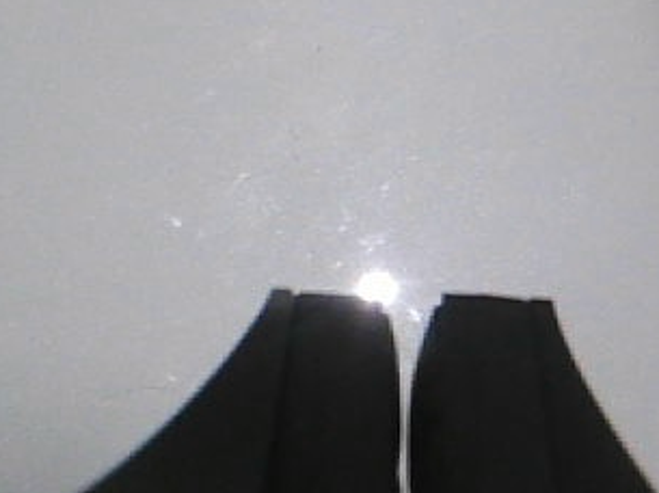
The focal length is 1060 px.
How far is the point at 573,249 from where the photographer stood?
359 millimetres

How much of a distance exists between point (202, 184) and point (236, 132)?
2.6 cm

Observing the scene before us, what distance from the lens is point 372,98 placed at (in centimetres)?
40.2

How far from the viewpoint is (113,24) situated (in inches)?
16.96

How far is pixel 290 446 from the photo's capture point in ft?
0.293

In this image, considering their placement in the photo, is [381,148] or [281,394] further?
[381,148]

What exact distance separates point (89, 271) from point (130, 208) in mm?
27

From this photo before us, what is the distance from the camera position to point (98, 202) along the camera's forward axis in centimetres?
38.1

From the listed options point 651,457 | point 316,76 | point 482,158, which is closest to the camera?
point 651,457

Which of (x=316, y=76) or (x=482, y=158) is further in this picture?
(x=316, y=76)

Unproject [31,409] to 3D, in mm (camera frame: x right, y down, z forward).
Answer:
(-90, 49, 338)

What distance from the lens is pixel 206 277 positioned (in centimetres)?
36.1

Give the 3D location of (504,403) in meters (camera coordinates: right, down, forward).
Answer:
(0.016, 0.014, 0.096)

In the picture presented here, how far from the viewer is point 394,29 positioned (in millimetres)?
422

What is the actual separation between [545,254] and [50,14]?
22.5cm

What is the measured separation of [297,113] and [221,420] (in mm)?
316

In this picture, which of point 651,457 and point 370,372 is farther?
point 651,457

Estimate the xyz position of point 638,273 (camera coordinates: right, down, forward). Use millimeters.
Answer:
(104, 9, 352)

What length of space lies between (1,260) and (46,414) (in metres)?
0.061

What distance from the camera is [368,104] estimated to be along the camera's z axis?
0.400m

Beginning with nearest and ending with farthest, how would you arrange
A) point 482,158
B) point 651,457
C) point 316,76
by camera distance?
point 651,457 → point 482,158 → point 316,76

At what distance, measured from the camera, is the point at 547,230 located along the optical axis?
364mm

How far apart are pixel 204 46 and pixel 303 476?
0.352 metres
